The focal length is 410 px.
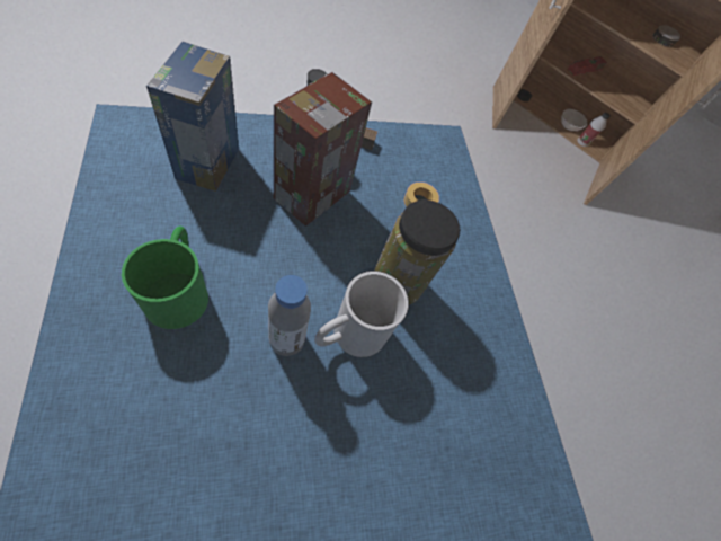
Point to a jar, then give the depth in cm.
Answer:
(419, 246), 43.9 cm

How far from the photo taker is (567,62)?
1758mm

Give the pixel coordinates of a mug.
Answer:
(166, 278)

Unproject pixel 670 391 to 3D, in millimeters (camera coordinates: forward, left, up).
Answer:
(1346, -1012, -395)

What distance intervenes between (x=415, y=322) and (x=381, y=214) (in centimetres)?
18.0

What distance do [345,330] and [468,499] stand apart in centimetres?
23.5

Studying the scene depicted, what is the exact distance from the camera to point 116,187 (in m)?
0.57

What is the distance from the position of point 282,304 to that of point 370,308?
0.588ft

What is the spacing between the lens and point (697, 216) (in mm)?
1784

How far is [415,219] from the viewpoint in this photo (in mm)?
453

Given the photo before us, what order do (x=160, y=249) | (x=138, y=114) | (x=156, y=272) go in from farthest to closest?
(x=138, y=114), (x=156, y=272), (x=160, y=249)

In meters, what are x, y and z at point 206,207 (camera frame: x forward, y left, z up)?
(0.586, 0.218, 0.089)

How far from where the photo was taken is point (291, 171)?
20.95 inches

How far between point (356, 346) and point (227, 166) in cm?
33.7

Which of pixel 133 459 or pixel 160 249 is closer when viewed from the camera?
pixel 133 459

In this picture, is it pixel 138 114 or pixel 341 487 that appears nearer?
pixel 341 487

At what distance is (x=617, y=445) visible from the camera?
1.23 meters

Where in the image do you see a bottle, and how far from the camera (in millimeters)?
(288,316), 409 millimeters

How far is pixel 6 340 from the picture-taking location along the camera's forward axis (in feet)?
3.47

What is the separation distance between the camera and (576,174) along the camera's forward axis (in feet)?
5.81
